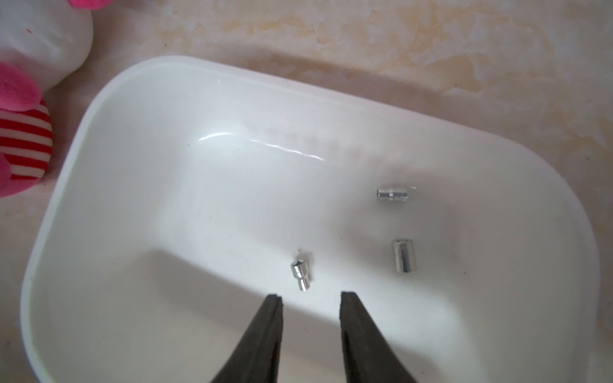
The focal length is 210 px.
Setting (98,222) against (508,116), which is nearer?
(98,222)

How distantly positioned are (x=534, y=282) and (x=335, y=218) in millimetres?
104

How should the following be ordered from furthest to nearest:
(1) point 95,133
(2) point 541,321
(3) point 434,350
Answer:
1. (3) point 434,350
2. (1) point 95,133
3. (2) point 541,321

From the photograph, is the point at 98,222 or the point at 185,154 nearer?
the point at 98,222

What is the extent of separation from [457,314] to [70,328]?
225mm

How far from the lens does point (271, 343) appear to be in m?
0.08

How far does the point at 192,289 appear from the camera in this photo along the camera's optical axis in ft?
0.54

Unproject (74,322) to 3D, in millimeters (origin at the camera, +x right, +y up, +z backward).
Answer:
(-128, -69, -118)

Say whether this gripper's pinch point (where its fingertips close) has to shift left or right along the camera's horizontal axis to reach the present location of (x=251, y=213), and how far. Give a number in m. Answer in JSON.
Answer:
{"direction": "left", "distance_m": 0.044}

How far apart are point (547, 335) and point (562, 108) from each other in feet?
0.51

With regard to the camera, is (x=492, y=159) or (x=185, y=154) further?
(x=185, y=154)

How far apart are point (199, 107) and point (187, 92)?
0.047 feet

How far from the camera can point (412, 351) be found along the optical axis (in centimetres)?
14.5

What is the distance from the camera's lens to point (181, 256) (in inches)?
6.52

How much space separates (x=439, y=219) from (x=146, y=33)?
0.28 m

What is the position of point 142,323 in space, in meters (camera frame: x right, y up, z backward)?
(-0.110, -0.084, -0.142)

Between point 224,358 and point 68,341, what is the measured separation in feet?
0.29

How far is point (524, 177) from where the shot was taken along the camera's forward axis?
98mm

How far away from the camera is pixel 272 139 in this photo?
163 mm

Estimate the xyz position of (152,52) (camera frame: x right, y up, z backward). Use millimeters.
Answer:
(-137, 111, -188)

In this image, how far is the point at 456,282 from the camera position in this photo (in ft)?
0.47

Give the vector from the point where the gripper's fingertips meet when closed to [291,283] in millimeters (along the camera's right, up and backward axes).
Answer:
(-13, -15, -63)

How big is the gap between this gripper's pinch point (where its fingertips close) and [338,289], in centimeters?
6.6

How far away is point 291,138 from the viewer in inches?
6.10

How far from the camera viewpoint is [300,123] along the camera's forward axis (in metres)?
0.13

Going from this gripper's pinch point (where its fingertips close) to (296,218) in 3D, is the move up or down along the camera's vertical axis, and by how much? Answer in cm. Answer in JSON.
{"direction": "up", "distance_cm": 2.9}

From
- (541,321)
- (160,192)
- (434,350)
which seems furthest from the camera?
(160,192)
